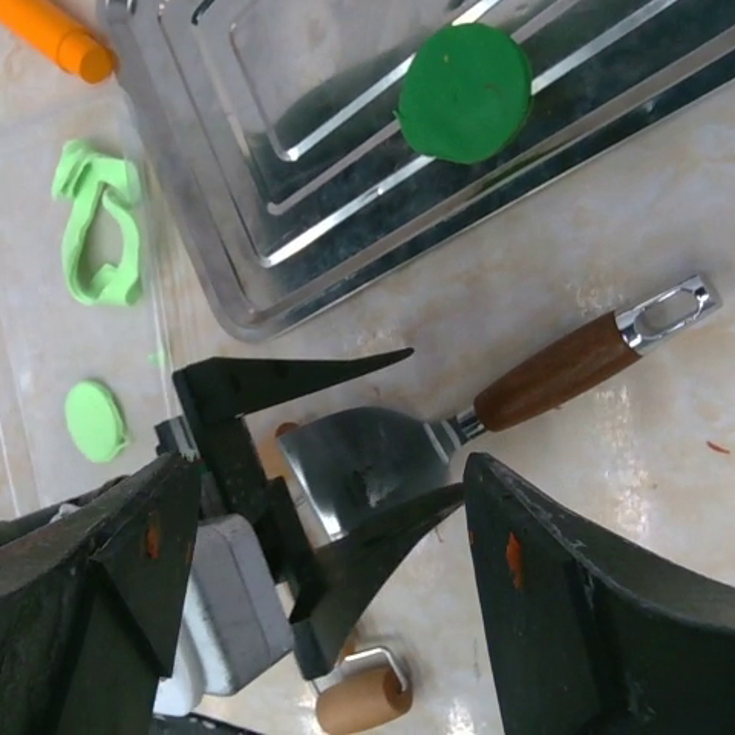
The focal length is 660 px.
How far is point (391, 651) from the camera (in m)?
0.398
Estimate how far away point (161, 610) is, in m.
0.119
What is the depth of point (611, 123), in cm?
27.1
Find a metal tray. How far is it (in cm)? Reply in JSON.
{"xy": [261, 80], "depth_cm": 37.1}
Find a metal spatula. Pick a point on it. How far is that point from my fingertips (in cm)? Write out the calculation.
Where the fingertips would meet: pixel (327, 463), depth ~ 14.9 cm
Metal spatula: pixel (369, 455), depth ~ 35.8 cm
Ahead = object depth - fingertip depth = 35.8 - 14.9 = 20.9 cm
Right of the fingertips ~ 1.7 cm
Down from the fingertips ~ 2.5 cm
Distance = sqrt(ahead**2 + right**2 + down**2) = sqrt(20.9**2 + 1.7**2 + 2.5**2) = 21.1 cm
